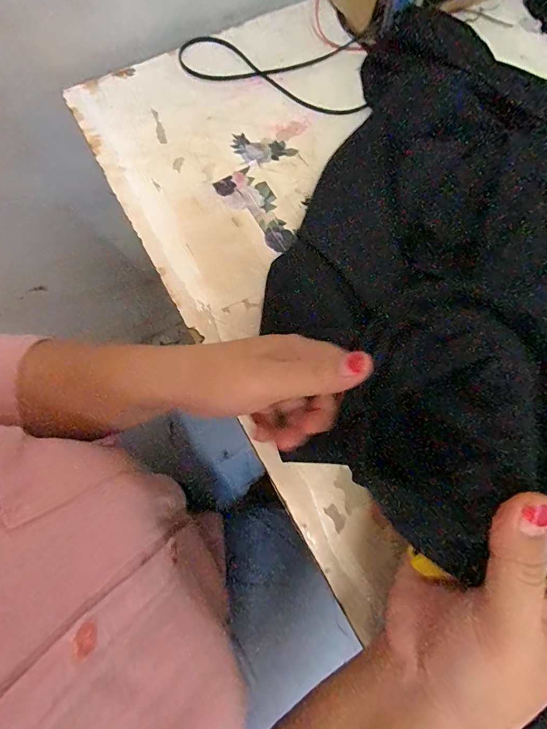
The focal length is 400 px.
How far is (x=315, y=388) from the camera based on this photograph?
0.213 metres

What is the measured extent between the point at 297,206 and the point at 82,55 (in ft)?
0.882

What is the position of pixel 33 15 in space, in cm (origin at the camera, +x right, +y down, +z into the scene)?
(-20.2, -29.4, 29.6)

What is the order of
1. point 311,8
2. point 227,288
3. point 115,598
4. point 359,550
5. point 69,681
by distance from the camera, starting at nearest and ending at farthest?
point 69,681, point 115,598, point 359,550, point 227,288, point 311,8

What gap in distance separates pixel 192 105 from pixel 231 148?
6.2 cm

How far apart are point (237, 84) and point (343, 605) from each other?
18.08 inches

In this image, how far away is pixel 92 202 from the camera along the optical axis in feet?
1.794

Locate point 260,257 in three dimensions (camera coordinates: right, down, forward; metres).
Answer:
(-0.012, -0.096, 0.346)

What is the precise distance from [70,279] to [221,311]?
0.446 m

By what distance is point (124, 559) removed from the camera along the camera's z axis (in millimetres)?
234

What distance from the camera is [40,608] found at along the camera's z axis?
0.185m

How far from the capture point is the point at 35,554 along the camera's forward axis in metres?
0.191

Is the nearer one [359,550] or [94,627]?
[94,627]

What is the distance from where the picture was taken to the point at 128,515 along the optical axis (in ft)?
0.816

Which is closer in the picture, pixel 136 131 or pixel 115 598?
pixel 115 598

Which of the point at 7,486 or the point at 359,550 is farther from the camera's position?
the point at 359,550

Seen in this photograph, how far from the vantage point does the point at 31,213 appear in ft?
1.643

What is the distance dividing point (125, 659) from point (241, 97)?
1.447ft

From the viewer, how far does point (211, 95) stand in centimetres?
36.8

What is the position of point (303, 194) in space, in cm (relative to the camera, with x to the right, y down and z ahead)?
(2.7, -16.0, 35.9)

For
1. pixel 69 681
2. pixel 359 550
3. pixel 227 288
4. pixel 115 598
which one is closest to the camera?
pixel 69 681

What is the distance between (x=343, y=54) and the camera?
1.253ft

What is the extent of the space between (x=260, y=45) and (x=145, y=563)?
47.9cm
